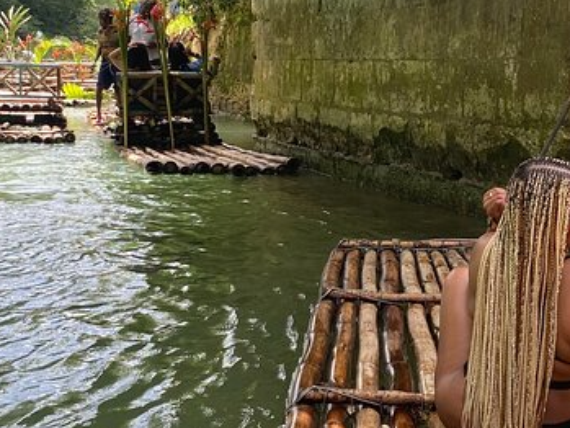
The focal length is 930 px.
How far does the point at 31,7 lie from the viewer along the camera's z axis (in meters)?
52.6

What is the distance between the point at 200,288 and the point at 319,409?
3.35 meters

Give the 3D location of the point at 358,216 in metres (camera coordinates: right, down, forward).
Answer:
(0.75, 0.03, 9.53)

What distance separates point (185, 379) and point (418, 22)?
6.23m

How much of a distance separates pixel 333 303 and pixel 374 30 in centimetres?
656

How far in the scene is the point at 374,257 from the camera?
6241 mm

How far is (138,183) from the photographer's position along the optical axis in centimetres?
1147

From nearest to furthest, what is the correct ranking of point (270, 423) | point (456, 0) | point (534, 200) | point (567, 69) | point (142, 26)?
point (534, 200) → point (270, 423) → point (567, 69) → point (456, 0) → point (142, 26)

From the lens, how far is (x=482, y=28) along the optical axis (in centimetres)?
886

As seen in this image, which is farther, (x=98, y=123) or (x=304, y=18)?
(x=98, y=123)

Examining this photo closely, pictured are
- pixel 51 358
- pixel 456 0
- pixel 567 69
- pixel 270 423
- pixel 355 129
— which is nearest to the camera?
pixel 270 423

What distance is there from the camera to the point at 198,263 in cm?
748

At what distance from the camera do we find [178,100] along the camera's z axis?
14.3m

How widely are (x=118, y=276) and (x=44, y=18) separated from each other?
1928 inches

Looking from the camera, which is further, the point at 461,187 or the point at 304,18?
the point at 304,18

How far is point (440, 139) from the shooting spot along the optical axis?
31.6ft

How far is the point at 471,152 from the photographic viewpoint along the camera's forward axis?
9.06 meters

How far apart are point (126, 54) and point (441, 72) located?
18.1 ft

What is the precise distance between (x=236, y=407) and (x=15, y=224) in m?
5.03

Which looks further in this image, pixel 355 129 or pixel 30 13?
pixel 30 13

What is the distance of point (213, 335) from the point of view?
5.64 meters

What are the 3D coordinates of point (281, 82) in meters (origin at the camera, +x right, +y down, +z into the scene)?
(-0.04, -1.95, 14.13)

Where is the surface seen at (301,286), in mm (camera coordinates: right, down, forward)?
(121, 533, 6808)
